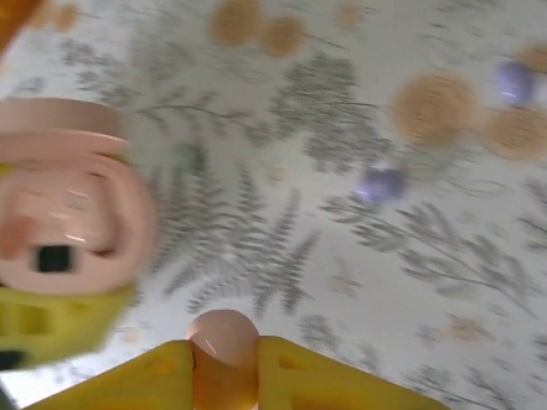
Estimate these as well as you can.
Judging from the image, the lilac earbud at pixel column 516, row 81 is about twenty-two millimetres long.
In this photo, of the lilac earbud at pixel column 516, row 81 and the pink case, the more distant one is the lilac earbud.
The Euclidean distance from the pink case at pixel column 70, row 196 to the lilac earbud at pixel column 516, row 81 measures two hundred thirteen millimetres.
